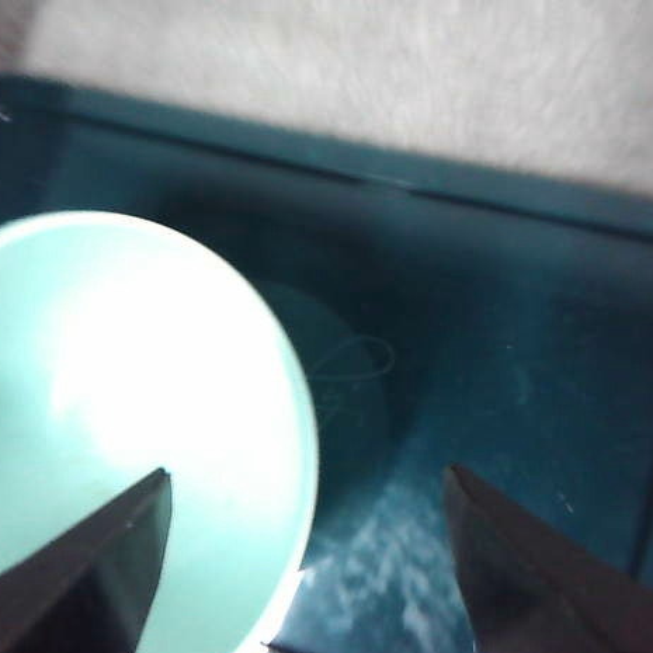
How far to the side of the end effector does the plate at (97, 407) lie? Answer in a sentence. The lateral offset of the plate at (97, 407) from the gripper fingertips is 67mm to the left.
How far must the end effector move forward until its tips are level with the plate at (97, 407)? Answer in a sentence. To be level with the plate at (97, 407), the gripper must still advance 76mm.
